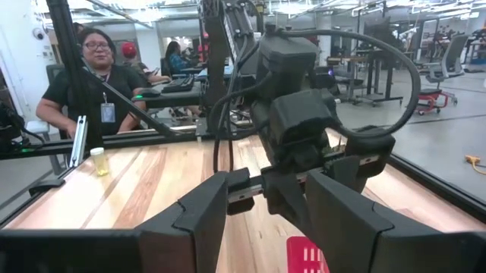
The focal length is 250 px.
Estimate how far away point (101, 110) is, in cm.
73.8
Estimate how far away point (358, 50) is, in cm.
416.7
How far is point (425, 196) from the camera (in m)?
0.420
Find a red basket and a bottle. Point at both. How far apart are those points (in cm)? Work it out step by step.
Red basket: at (306, 261), depth ~ 25.7 cm
Bottle: at (96, 152), depth ~ 57.6 cm
Difference in the image plane ~ 42.2 cm
Depth difference = 57.6 - 25.7 = 31.9 cm
Total distance = sqrt(difference in the image plane**2 + depth difference**2) = sqrt(42.2**2 + 31.9**2) = 52.9 cm
